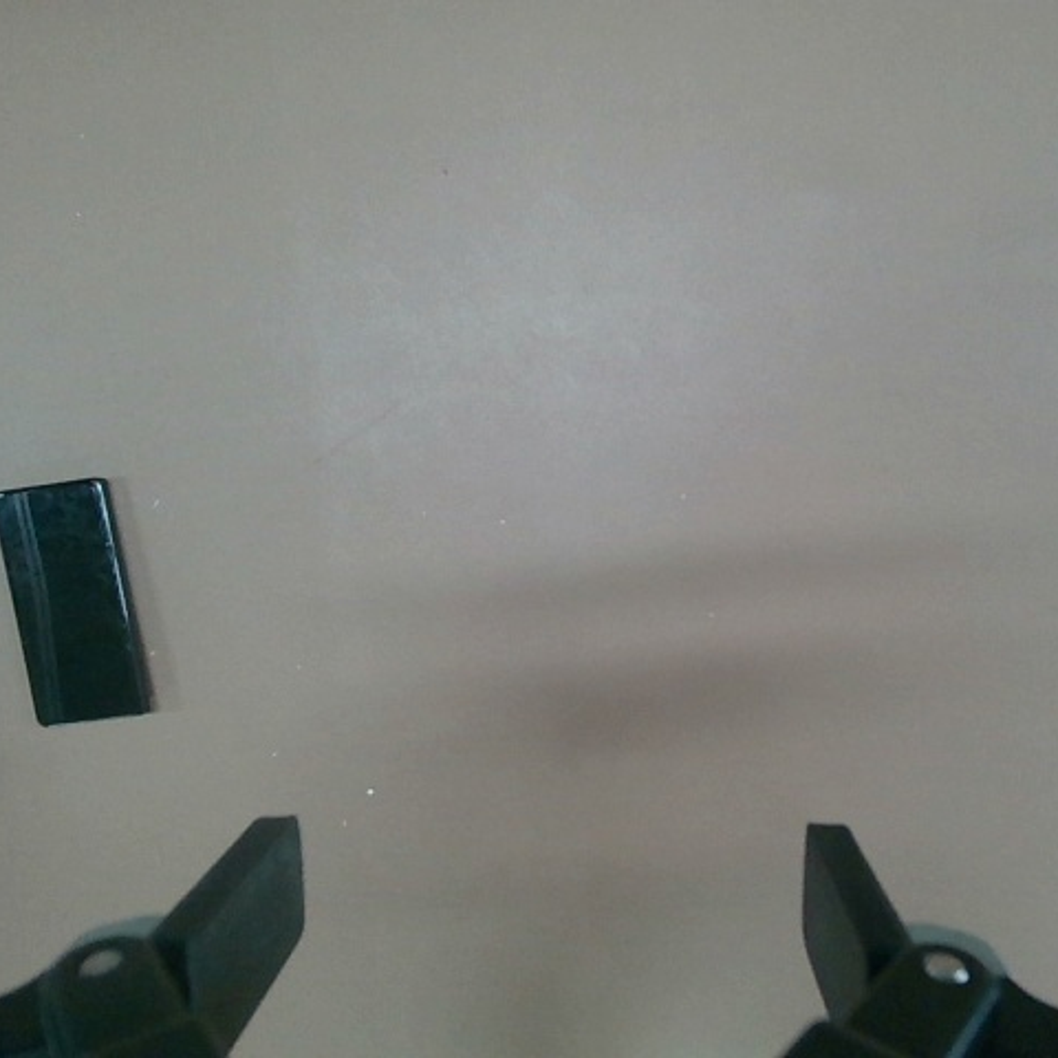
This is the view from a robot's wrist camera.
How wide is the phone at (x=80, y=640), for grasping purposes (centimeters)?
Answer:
Approx. 8 cm.
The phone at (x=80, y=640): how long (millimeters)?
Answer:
Approx. 157 mm.
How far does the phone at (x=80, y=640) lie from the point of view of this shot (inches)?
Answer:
Approx. 22 in.
